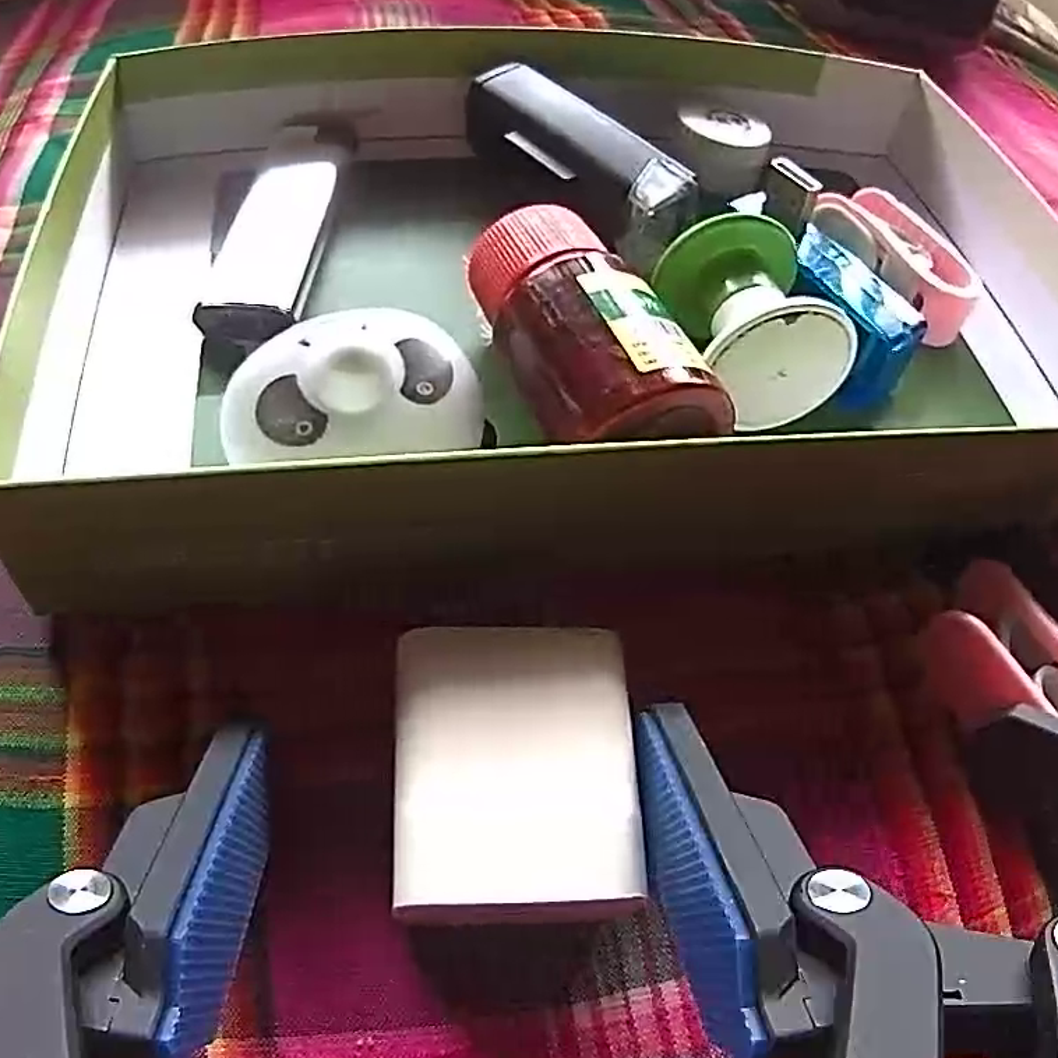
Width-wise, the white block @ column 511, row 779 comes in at 31 millimetres.
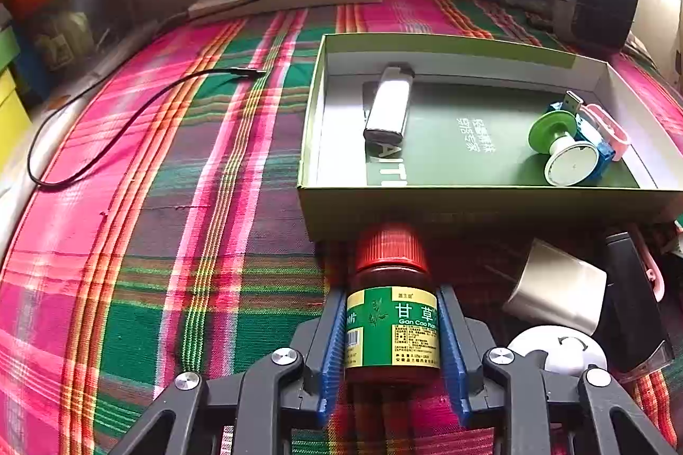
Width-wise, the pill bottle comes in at 29 millimetres.
